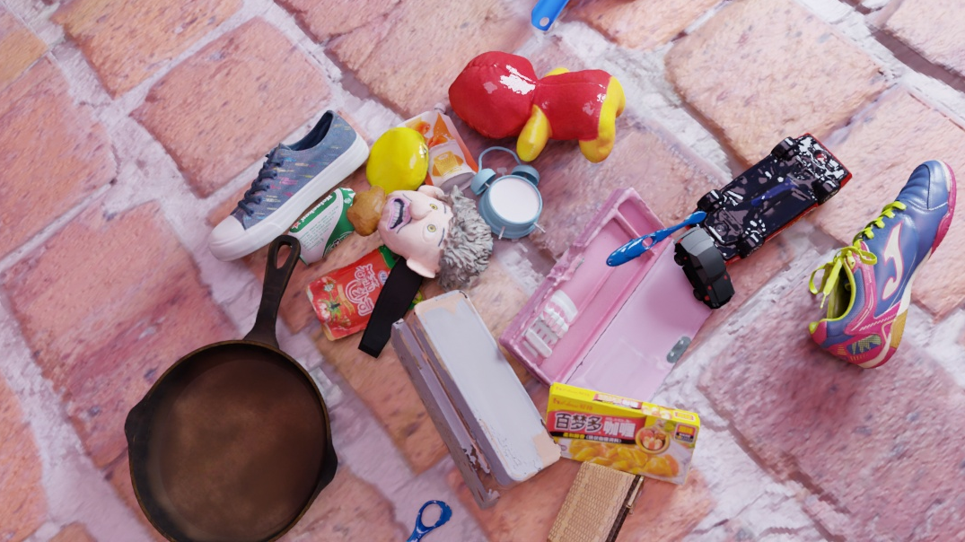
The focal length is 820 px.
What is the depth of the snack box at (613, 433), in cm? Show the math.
Opposite edges: (546, 418), (694, 450)
Real size across the view ≈ 15.7 cm
Size in the image = sqrt((694 - 546)^2 + (450 - 418)^2) = 151 px
Distance = focal length * real size / size in the image = 820 * 15.7 / 151 = 85.3 cm
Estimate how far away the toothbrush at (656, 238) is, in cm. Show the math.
Opposite edges: (606, 262), (706, 212)
Real size across the view ≈ 12.3 cm
Size in the image = sqrt((706 - 606)^2 + (262 - 212)^2) = 112 px
Distance = focal length * real size / size in the image = 820 * 12.3 / 112 = 90.1 cm
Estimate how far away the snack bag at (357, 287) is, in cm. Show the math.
Opposite edges: (310, 302), (398, 256)
Real size across the view ≈ 11.8 cm
Size in the image = sqrt((398 - 310)^2 + (302 - 256)^2) = 99 px
Distance = focal length * real size / size in the image = 820 * 11.8 / 99 = 97.7 cm
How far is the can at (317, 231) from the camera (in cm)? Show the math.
Opposite edges: (297, 239), (355, 192)
Real size across the view ≈ 9.0 cm
Size in the image = sqrt((355 - 297)^2 + (239 - 192)^2) = 75 px
Distance = focal length * real size / size in the image = 820 * 9.0 / 75 = 98.4 cm
